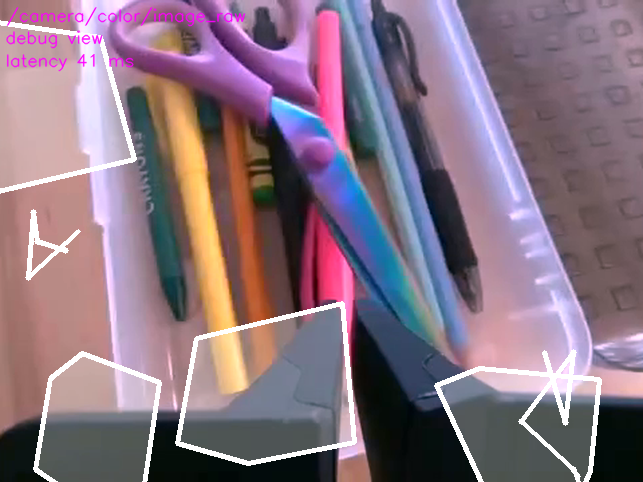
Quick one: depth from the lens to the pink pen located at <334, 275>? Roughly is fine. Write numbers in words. fourteen centimetres
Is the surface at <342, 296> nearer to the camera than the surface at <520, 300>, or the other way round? the surface at <342, 296>
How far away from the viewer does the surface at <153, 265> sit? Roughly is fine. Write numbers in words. fifteen centimetres
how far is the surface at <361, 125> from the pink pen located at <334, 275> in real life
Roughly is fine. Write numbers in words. seven centimetres
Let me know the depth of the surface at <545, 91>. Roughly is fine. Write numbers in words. twenty-one centimetres
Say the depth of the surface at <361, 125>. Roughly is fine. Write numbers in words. seventeen centimetres
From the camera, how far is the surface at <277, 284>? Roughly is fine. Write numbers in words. fifteen centimetres
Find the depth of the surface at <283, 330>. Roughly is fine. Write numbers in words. fourteen centimetres
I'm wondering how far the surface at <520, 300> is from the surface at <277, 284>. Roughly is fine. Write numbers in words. nine centimetres
